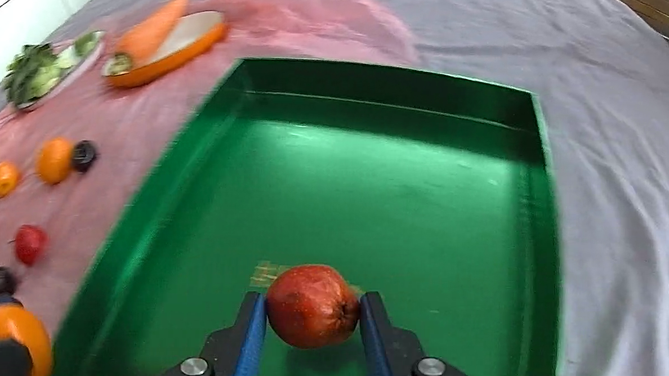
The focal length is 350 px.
- To set a cup at the far left of the pair in the image, next to which object should it go, the orange near x=54, y=162 or the small red apple-like fruit near x=313, y=310?
- The orange.
- If a robot misplaced the small red apple-like fruit near x=313, y=310 onto the orange near x=54, y=162's location, which direction in the image fixes it, left or right?
- Right.
- If the only one of the small red apple-like fruit near x=313, y=310 and the orange near x=54, y=162 left unmoved is the one nearest the lens, is the small red apple-like fruit near x=313, y=310 left unmoved?
- Yes.
